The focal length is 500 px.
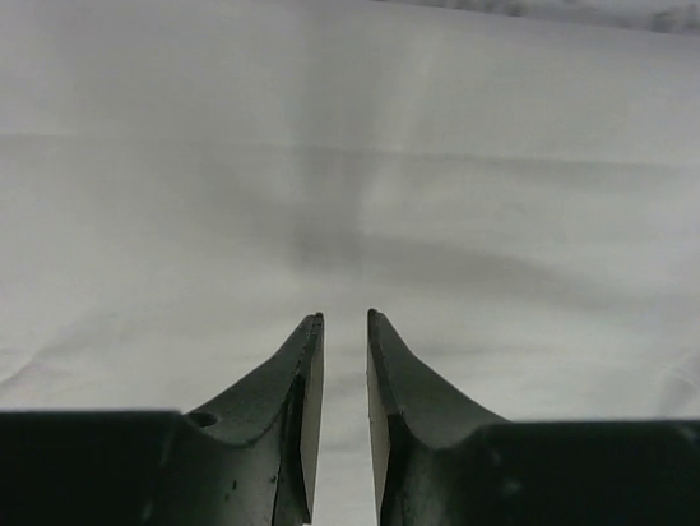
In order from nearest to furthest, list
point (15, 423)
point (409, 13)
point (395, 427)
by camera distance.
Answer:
point (15, 423), point (395, 427), point (409, 13)

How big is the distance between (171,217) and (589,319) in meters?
0.161

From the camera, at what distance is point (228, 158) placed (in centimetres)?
14.9

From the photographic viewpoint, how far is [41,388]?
206mm

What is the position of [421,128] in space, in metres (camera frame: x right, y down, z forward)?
(0.021, -0.039, 0.146)

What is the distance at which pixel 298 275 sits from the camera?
176 millimetres

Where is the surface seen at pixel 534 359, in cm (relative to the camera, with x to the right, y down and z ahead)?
(7.8, 4.1, 21.0)

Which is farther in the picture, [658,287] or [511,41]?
[658,287]

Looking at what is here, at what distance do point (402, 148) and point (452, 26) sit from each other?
0.036 m

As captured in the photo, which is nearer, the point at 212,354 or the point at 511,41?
the point at 511,41

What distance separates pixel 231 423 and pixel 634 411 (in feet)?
0.756

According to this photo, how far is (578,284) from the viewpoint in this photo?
0.185 metres

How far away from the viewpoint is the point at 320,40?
13.0cm

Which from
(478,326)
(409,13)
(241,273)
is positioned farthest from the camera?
(478,326)

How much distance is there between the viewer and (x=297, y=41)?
0.130m

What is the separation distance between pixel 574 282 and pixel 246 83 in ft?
0.440

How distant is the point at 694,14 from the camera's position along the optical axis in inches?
5.14

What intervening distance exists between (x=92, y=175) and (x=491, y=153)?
121mm

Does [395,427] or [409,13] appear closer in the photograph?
[395,427]

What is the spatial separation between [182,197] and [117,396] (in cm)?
10.7

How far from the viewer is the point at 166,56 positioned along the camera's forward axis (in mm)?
130

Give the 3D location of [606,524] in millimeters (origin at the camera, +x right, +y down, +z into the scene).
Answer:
(15, 16, 30)

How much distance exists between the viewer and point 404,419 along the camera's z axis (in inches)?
2.96
